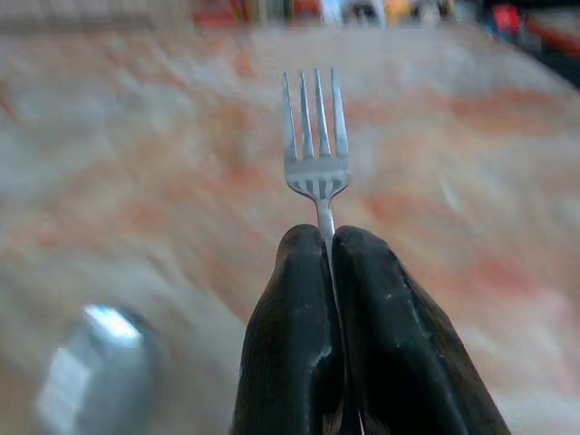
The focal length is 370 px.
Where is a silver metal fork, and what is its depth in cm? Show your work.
Location: (319, 177)
Edge pixels: (285, 172), (347, 169)
Size in pixels = sqrt((347 - 285)**2 + (172 - 169)**2) = 62 px
True size ~ 2.2 cm
Distance = focal length * true size / size in pixels = 370 * 2.2 / 62 = 13.1 cm
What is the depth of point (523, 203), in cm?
25.0
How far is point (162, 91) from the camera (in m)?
0.441
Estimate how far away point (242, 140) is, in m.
0.333
